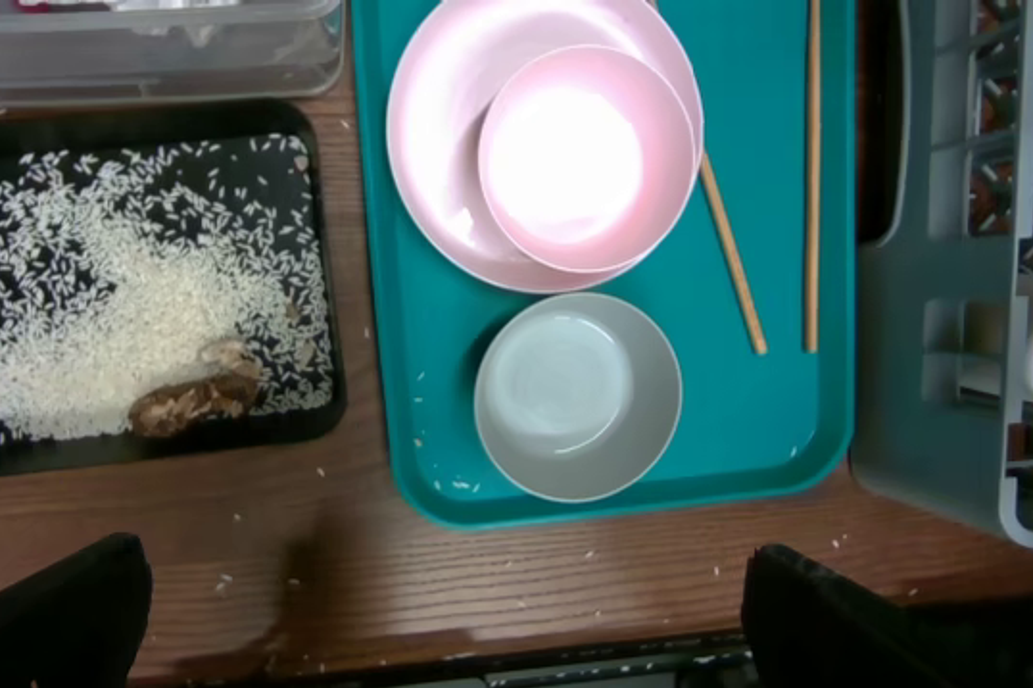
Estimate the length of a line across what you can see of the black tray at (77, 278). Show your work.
Actual size ≈ 20.2 cm
Edge pixels: (64, 117), (93, 464)
Apparent size = √((93 - 64)² + (464 - 117)²) = 348 px
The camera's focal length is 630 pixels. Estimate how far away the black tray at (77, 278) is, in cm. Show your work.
Distance = focal length · actual size / apparent size = 630 · 20.2 / 348 = 36.6 cm
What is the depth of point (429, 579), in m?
0.407
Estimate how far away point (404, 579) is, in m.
0.406
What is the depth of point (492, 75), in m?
0.367
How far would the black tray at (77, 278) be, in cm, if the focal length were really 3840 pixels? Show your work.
Distance = focal length · actual size / apparent size = 3840 · 20.2 / 348 = 222.9 cm
